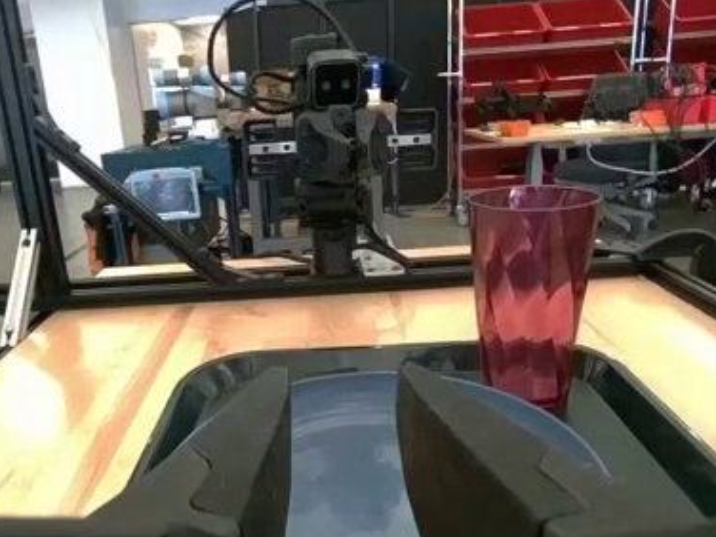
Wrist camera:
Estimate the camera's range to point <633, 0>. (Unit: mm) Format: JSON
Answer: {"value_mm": 4326}
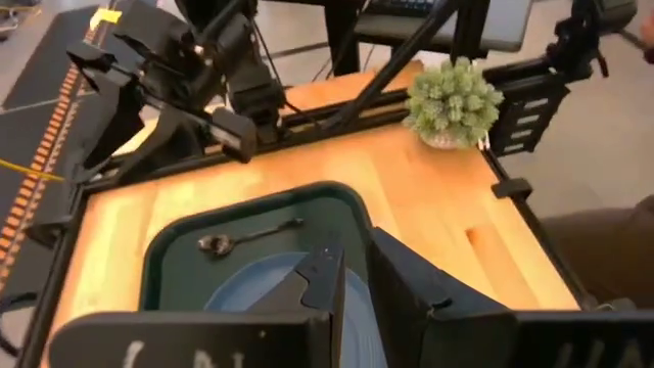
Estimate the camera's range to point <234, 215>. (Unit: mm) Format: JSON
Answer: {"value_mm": 558}
